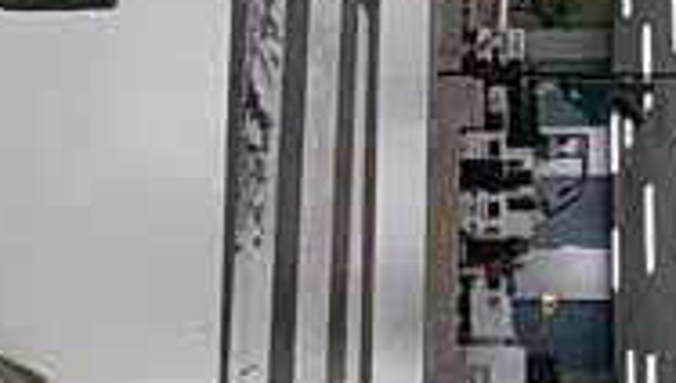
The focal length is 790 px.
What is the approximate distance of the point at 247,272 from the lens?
2.821 meters

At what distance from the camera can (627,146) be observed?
11043 mm

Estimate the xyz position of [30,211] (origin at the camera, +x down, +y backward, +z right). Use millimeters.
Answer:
(11, -412, -155)

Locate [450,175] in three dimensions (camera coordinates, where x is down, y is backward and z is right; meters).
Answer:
(-0.160, -8.069, 1.170)

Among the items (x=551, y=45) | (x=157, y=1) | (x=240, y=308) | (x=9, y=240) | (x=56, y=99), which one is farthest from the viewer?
(x=551, y=45)

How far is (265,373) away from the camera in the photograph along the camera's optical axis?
297.4cm

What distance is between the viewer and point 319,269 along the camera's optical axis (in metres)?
3.717

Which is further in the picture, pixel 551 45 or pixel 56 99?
pixel 551 45

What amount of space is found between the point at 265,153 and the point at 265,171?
68 mm

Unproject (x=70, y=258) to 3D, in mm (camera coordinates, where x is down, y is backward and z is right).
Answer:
(38, -444, -146)

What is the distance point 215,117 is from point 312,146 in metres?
2.983

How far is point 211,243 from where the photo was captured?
631 millimetres

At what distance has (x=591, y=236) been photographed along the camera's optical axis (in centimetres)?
1209.5

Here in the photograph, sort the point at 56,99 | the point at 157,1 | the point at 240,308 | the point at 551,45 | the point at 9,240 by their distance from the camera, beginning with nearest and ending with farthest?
the point at 9,240 → the point at 56,99 → the point at 157,1 → the point at 240,308 → the point at 551,45

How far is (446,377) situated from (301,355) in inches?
152.28

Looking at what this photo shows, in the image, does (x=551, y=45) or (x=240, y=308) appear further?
(x=551, y=45)

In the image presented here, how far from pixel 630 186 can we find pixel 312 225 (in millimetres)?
8566

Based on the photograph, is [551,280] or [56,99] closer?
[56,99]

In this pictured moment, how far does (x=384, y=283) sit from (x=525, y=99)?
8907 millimetres

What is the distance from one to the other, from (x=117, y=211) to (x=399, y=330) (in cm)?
104.6

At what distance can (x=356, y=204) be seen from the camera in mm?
4438

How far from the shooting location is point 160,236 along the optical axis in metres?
0.550

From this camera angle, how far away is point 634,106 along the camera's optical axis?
22.233 feet
